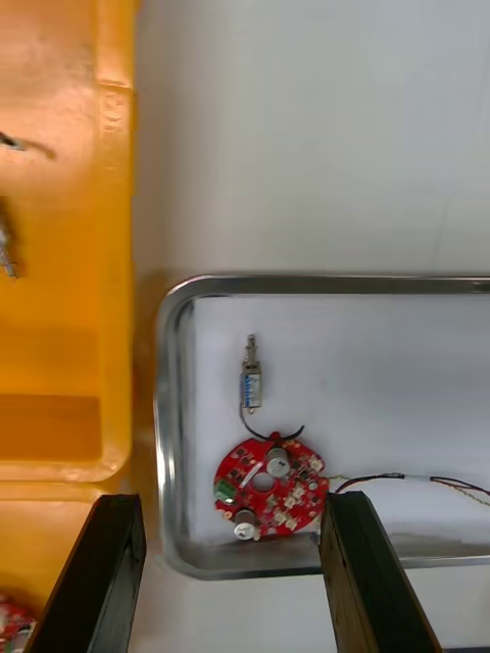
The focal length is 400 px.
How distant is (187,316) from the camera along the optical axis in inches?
10.89

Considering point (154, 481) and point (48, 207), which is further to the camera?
point (154, 481)

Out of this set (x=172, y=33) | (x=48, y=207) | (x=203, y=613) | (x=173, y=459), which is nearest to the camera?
(x=172, y=33)

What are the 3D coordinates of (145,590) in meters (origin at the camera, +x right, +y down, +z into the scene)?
(-0.083, 0.253, 0.367)

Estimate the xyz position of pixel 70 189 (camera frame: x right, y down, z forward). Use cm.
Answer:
(-10.1, -7.8, 24.5)

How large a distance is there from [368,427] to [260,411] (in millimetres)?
89

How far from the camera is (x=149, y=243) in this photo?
26.2 cm

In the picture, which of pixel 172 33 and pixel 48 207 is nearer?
pixel 172 33

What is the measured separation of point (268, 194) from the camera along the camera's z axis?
0.257m

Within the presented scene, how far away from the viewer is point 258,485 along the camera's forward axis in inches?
12.73

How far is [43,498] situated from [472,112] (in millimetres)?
358

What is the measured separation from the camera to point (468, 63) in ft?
0.787

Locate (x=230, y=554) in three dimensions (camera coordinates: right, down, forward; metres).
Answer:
(-0.004, 0.203, 0.339)

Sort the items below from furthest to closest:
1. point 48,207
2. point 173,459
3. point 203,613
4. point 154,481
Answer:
point 203,613 → point 154,481 → point 173,459 → point 48,207

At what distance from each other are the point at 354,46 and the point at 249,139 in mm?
80

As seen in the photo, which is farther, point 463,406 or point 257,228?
point 463,406

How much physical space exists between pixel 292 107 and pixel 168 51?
3.06 inches

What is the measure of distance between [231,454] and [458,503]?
0.212 m

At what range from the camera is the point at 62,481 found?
0.778 ft

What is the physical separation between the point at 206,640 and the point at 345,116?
0.484 metres

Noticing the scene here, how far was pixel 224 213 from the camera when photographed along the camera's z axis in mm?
259

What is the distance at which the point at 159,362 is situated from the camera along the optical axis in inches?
10.60

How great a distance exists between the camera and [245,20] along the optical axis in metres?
0.224
